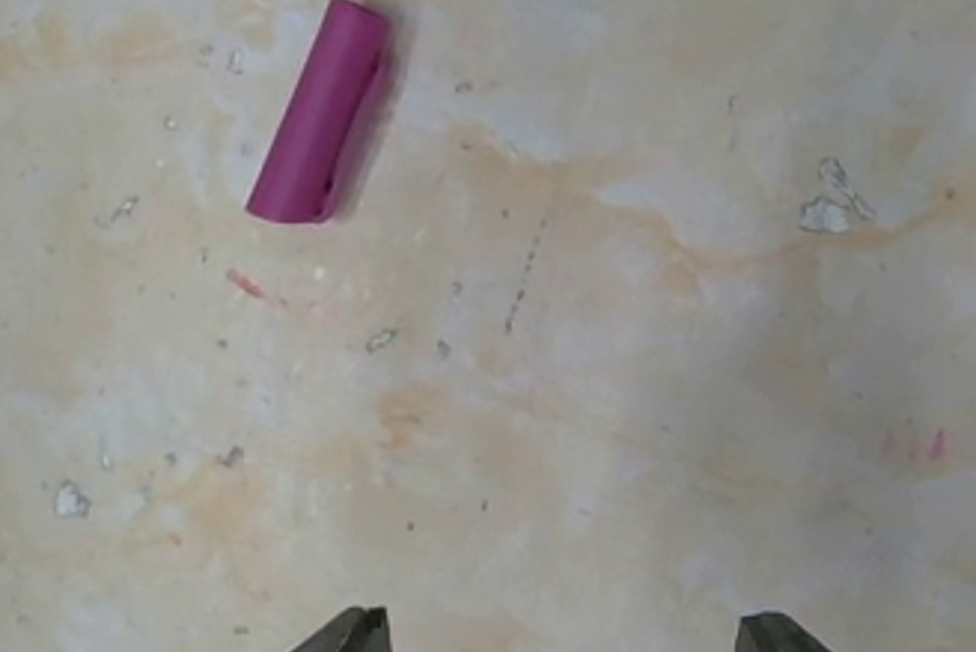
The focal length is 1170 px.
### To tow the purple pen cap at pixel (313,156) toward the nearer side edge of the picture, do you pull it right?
No.

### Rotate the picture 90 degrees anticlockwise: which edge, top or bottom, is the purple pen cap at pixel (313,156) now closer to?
Bottom.

